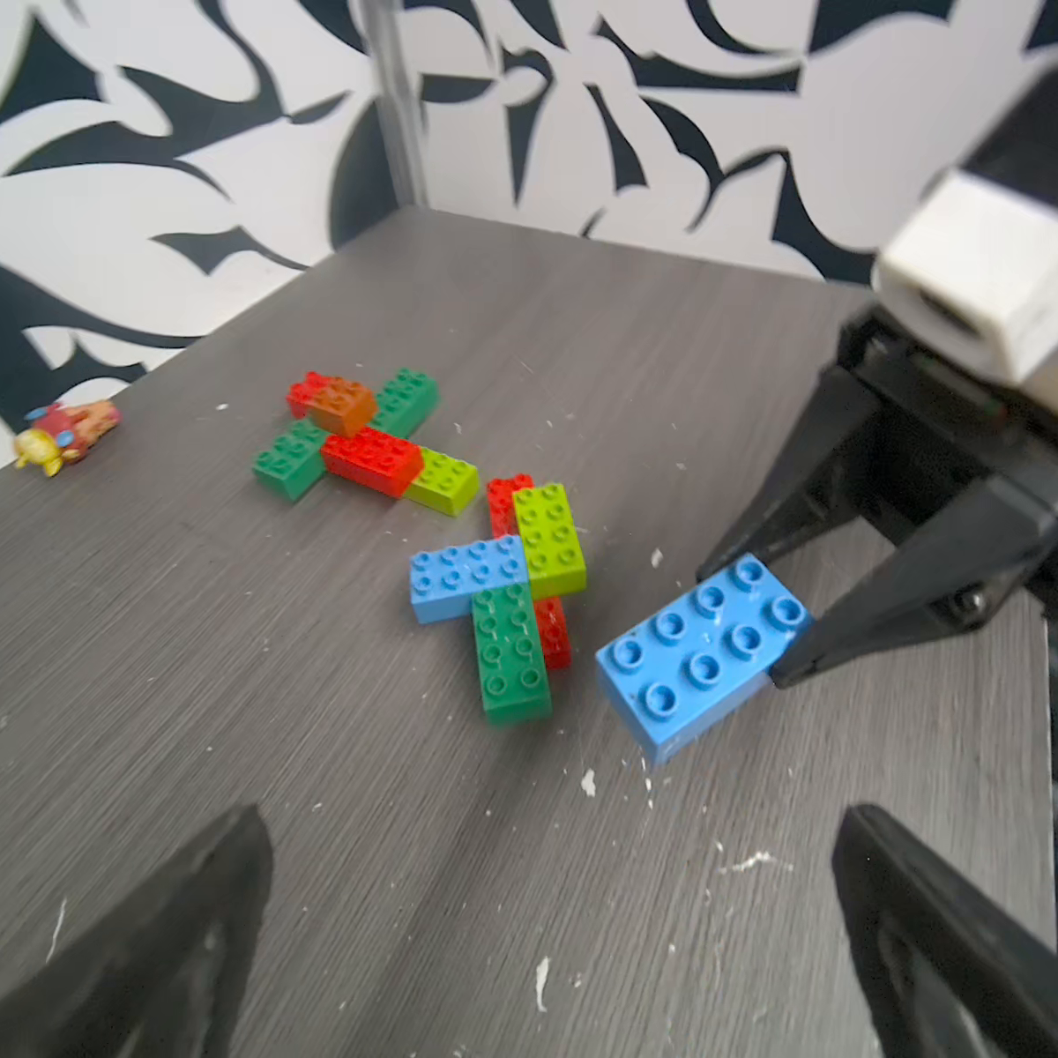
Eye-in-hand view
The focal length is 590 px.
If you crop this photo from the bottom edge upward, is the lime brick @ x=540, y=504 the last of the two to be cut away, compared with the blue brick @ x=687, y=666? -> yes
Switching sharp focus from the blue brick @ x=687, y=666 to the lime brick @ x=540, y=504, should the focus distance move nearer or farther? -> farther
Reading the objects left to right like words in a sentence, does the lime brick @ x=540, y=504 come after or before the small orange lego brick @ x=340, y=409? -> after
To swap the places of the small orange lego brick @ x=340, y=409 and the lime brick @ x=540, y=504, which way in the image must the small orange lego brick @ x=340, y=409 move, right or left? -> right
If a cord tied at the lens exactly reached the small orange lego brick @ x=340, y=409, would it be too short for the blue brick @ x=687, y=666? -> no
